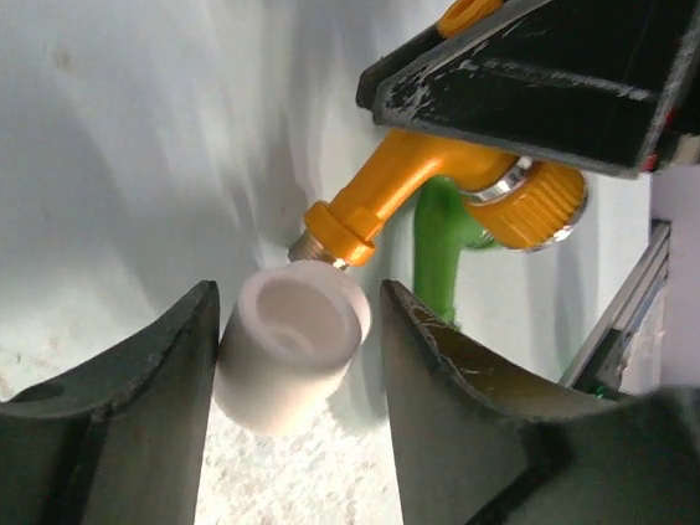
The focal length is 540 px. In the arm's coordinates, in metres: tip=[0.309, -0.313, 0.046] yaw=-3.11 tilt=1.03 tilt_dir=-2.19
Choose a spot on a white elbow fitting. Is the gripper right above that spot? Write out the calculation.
White elbow fitting: at (299, 323)
Where the gripper would land: (300, 291)
Error right in the image ≈ -0.012 m
Error up in the image ≈ -0.004 m
Image right, in the arm's axes = (cos(yaw), sin(yaw)) = (cos(-3.11), sin(-3.11)) = (-1.000, -0.032)
Image up, in the arm's axes = (-sin(yaw), cos(yaw)) = (0.032, -1.000)
Move = error right · image right + error up · image up = -0.012 · (-1.000, -0.032) + (-0.004) · (0.032, -1.000) = (0.012, 0.004) m
Goal = tip + move = (0.309, -0.313) + (0.012, 0.004) = (0.321, -0.309) m
Length of the move = √(0.012² + 0.004²) = 0.013 m
Lined up (within 0.02 m)? 0.013 < 0.02, so yes
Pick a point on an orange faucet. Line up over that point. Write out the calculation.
Orange faucet: at (523, 195)
Where the gripper would land: (300, 291)
Error right in the image ≈ 0.072 m
Error up in the image ≈ 0.025 m
Image right, in the arm's axes = (cos(yaw), sin(yaw)) = (cos(-3.11), sin(-3.11)) = (-1.000, -0.032)
Image up, in the arm's axes = (-sin(yaw), cos(yaw)) = (0.032, -1.000)
Move = error right · image right + error up · image up = 0.072 · (-1.000, -0.032) + 0.025 · (0.032, -1.000) = (-0.071, -0.027) m
Goal = tip + move = (0.309, -0.313) + (-0.071, -0.027) = (0.238, -0.340) m
Length of the move = √((-0.071)² + (-0.027)²) = 0.076 m
Already lined up (within 0.02 m)? 0.076 ≥ 0.02, so no
